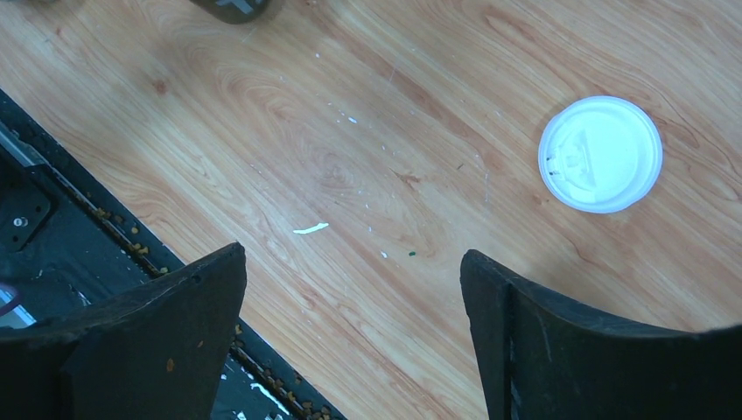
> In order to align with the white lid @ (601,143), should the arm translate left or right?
right
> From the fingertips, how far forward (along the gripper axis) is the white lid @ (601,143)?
14.8cm
